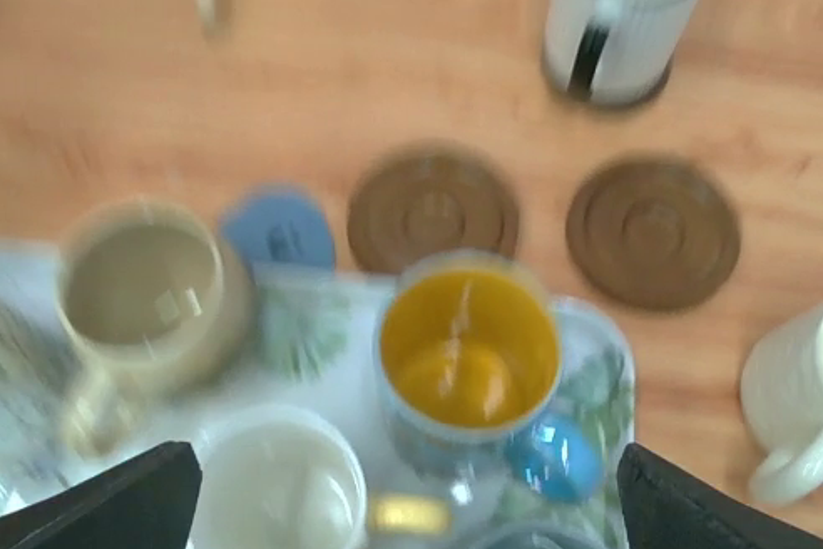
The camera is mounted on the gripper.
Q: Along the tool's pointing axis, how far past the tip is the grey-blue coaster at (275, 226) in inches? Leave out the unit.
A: 11.5
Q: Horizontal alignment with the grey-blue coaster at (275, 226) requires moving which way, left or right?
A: left
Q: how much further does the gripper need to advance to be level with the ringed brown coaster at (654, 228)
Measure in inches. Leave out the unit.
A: 11.2
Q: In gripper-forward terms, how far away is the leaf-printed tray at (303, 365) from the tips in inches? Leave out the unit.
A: 7.9
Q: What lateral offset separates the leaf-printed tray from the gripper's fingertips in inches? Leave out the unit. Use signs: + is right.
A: -2.8
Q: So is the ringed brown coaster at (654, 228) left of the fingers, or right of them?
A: right
